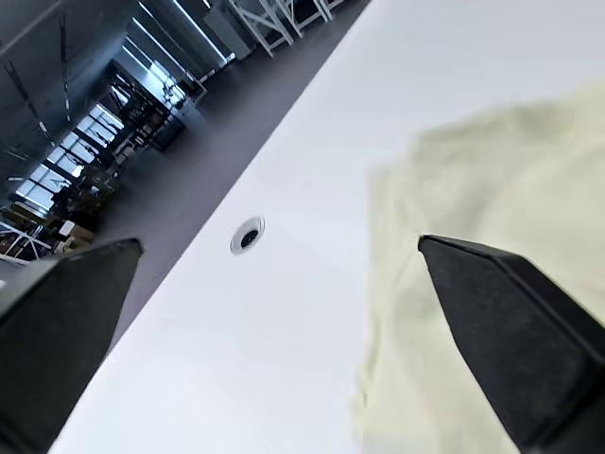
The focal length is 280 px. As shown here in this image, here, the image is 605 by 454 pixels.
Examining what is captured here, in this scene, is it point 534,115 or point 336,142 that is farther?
point 336,142

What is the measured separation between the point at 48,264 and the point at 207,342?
0.909 ft

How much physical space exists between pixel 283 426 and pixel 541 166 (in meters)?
0.252

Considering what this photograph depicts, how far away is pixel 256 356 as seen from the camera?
259 mm

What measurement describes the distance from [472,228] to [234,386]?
9.11 inches

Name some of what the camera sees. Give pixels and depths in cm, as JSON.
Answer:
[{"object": "T-shirt", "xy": [492, 188], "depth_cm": 20.5}]

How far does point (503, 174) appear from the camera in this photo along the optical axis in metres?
0.205

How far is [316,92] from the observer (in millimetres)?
522

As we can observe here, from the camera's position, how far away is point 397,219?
0.245 metres

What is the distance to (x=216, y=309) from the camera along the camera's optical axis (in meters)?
0.337

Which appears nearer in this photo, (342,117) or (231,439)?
(231,439)

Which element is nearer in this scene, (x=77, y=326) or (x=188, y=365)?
(x=77, y=326)

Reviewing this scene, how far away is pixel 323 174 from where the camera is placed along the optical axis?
356 millimetres

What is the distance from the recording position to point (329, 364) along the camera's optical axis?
209 mm

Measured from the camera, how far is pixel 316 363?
0.711 ft

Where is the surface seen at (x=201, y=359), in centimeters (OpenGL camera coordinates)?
(-10.5, -12.7, -30.3)

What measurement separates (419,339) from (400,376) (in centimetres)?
2.6

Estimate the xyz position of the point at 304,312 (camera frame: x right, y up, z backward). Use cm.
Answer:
(0.3, -6.4, -25.1)
